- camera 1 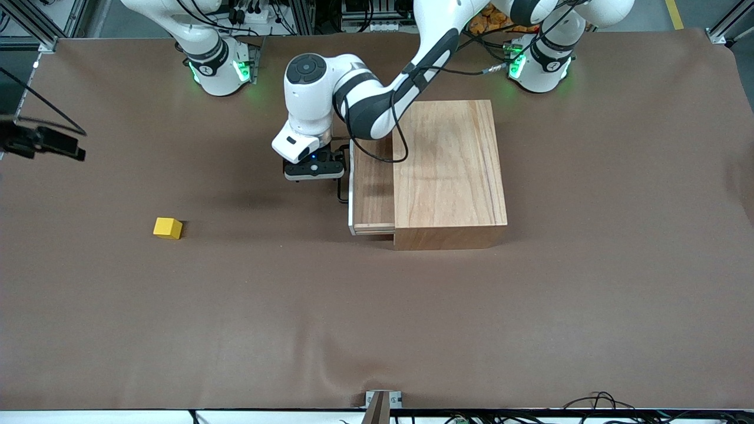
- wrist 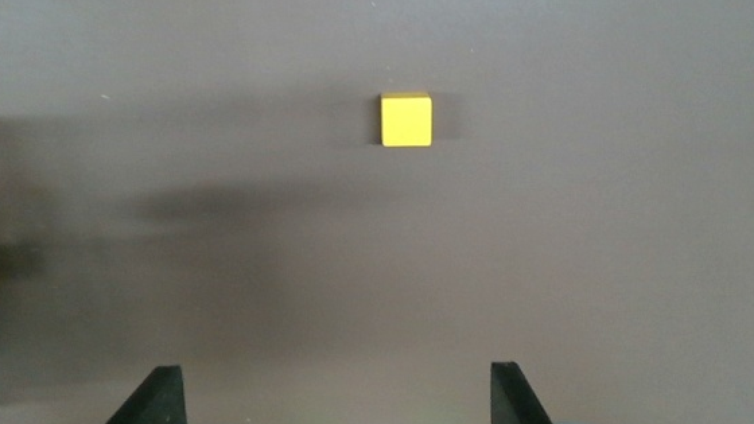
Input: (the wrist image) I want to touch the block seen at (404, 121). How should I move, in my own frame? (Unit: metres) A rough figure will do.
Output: right 0.05 / up 0.08 / forward 0.40
